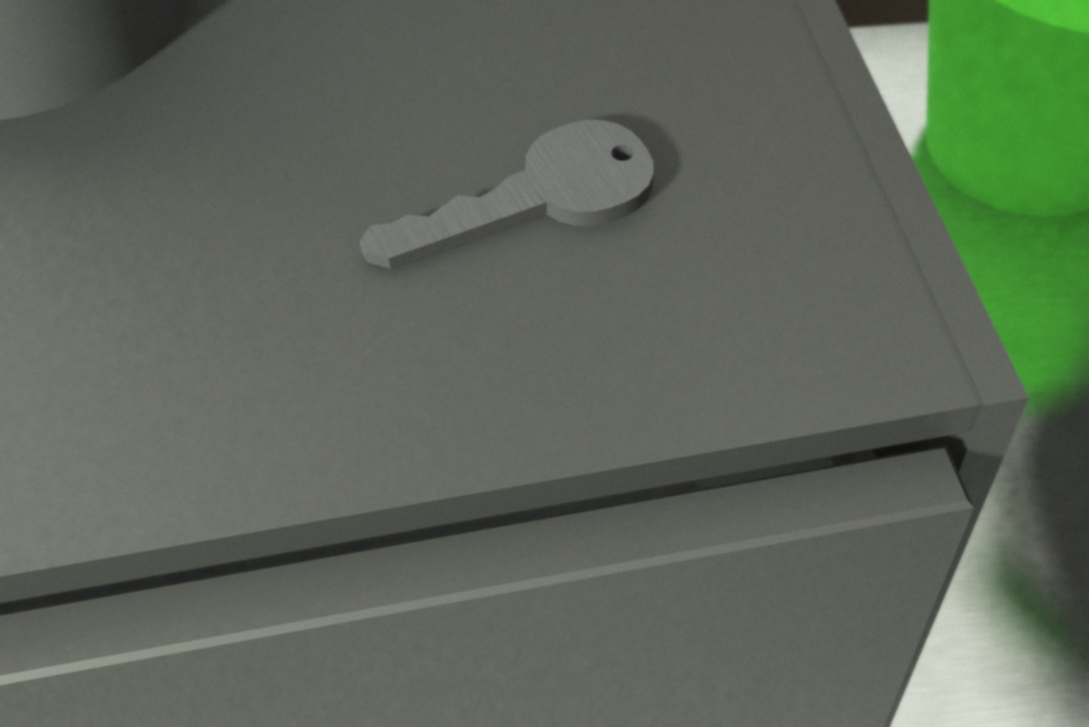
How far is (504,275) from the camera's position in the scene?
9.66 inches

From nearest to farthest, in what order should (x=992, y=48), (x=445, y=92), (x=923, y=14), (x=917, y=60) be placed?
(x=445, y=92) → (x=992, y=48) → (x=917, y=60) → (x=923, y=14)

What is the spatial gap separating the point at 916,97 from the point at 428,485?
57.5 centimetres

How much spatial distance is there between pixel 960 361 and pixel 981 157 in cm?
46.3

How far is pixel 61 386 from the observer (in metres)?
0.233

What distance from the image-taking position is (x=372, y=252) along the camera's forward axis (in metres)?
0.245

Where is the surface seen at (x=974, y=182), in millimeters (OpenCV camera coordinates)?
(202, -85, 683)

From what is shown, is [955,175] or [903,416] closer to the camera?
[903,416]

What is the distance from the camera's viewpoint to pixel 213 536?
216 mm

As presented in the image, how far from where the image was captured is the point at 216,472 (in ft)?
0.731

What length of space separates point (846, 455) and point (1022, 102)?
15.97 inches

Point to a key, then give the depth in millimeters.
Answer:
(550, 185), 253 millimeters

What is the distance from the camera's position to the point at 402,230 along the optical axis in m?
0.248

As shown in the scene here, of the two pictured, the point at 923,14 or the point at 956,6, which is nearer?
the point at 956,6

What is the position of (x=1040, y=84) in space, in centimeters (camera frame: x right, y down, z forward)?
(20.7, -11.7, 60.8)

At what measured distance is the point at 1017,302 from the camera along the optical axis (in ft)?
2.144

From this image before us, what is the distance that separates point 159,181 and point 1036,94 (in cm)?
45.5

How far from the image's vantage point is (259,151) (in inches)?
10.41
